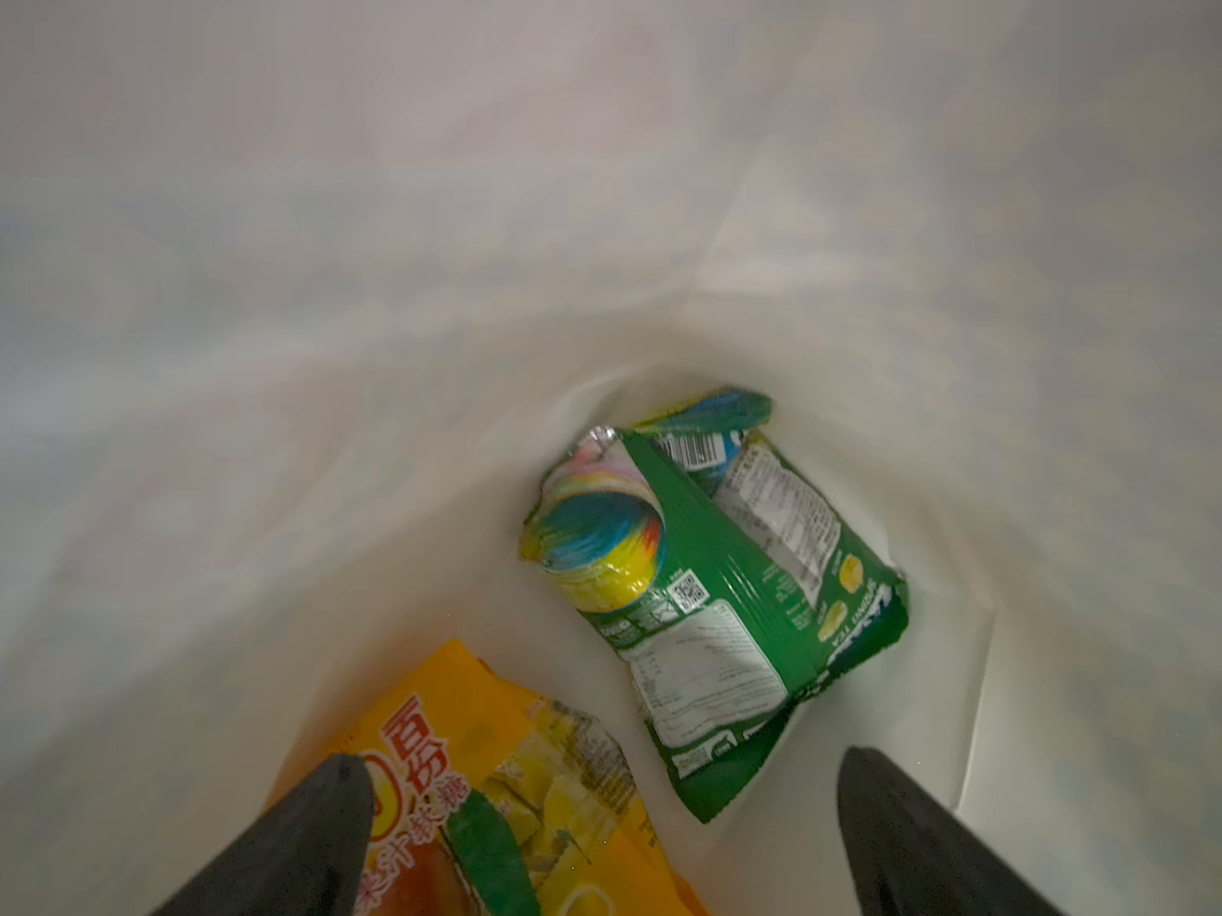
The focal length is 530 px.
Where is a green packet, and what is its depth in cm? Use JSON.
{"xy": [685, 537], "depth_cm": 21.0}
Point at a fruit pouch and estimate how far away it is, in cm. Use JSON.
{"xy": [516, 855], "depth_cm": 19.0}
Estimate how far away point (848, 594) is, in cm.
22.1
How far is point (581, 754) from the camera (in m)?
0.212
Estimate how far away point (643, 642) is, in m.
0.218
